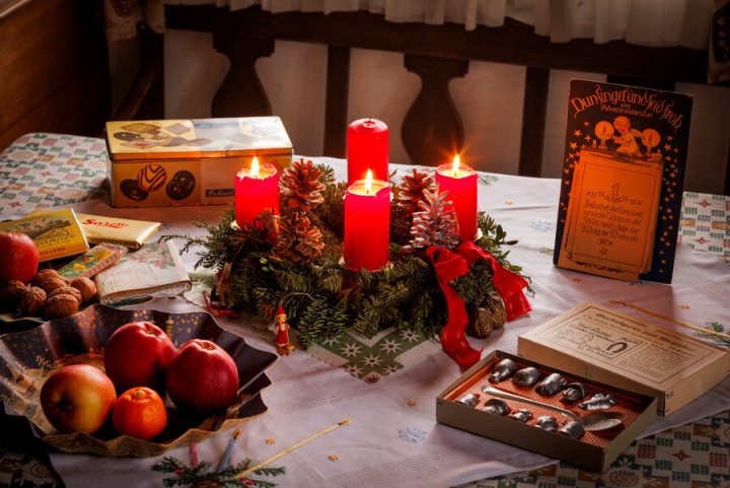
How wide does the vintage advent card measure? [feet] Answer in a sentence. -> I'd say 0.5 ft.
From the image, estimate how long the printed cookie tin lid at (196,137) really is. [feet] Tell me briefly. -> close to 0.9 ft
Work out how far the printed cookie tin lid at (196,137) is from the camera's viewpoint. [feet] Tell me briefly. -> Approximately 6.9 ft.
The cookie tin — real length? [feet] Answer in a sentence. -> My estimate is 0.9 ft.
Which one is deeper in the image, the cookie tin or the gift box with spoon? Tell me briefly. -> Probably the cookie tin.
